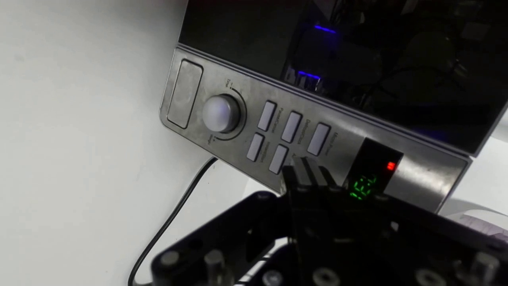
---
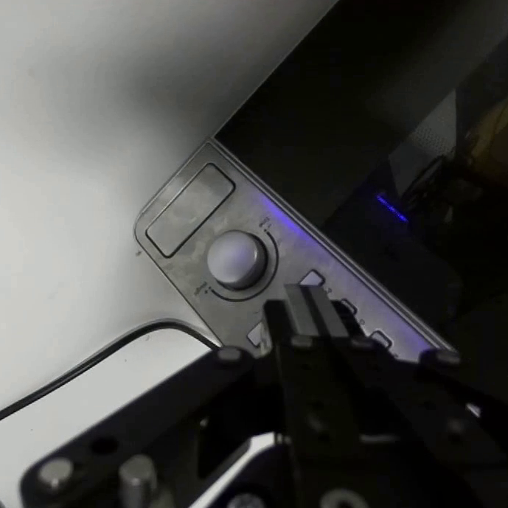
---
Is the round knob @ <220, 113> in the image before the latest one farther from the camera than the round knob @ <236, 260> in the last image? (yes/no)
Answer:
No.
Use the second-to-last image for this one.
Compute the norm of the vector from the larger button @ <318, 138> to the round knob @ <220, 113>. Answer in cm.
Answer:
7.9 centimeters.
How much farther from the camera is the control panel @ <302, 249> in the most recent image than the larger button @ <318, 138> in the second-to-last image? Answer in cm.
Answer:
7.3 centimeters.
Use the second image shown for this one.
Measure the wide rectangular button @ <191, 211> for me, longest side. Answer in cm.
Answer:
5.9 centimeters.
